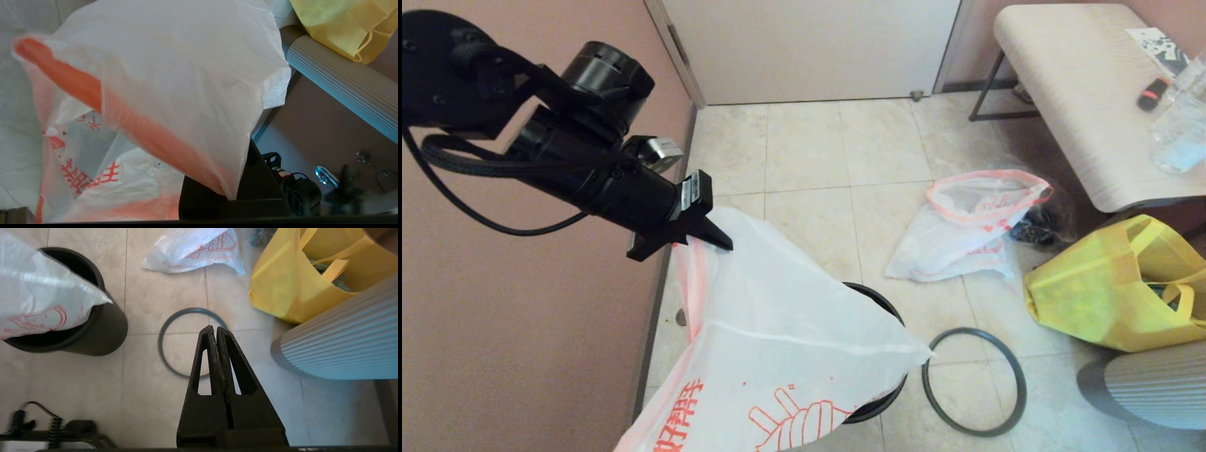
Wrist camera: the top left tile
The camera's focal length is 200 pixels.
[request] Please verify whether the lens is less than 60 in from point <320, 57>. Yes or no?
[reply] Yes
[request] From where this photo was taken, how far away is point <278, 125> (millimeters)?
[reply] Roughly 1435 mm.
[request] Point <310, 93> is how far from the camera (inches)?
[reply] Depth: 46.3 in.
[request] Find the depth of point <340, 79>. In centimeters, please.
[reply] The camera is 71.6 cm from point <340, 79>.
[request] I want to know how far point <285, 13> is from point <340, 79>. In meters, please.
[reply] Approximately 0.357 m.
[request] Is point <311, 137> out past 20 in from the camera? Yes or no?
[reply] Yes
